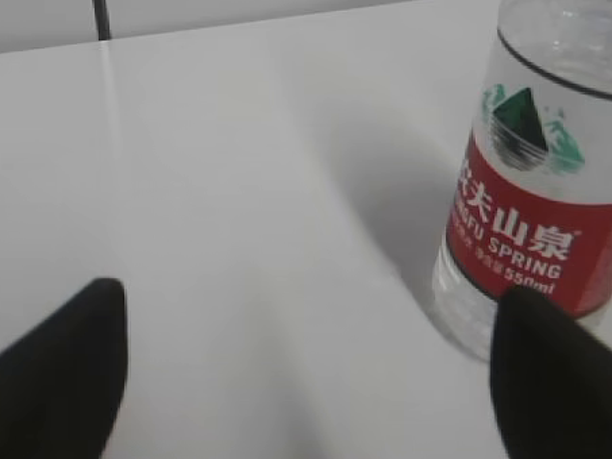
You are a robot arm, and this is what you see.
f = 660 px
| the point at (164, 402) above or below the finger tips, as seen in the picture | below |
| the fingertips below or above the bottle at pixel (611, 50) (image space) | below |
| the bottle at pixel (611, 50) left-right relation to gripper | right |
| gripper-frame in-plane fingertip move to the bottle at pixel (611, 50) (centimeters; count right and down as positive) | 7, -3 |
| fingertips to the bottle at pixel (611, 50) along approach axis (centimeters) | 6 |
